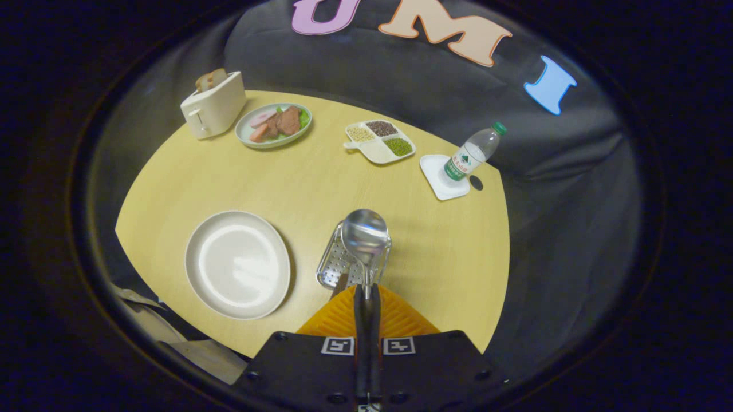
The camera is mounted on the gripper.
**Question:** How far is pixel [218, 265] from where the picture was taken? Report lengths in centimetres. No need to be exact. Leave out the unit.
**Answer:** 24

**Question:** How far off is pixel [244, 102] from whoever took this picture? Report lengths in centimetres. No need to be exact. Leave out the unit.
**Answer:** 40

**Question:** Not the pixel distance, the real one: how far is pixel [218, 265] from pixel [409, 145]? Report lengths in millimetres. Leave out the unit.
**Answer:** 531

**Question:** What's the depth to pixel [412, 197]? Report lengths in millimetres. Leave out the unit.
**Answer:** 393

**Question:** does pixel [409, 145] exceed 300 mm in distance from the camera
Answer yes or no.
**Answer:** yes

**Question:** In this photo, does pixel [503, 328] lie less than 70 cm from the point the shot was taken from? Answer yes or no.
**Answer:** yes

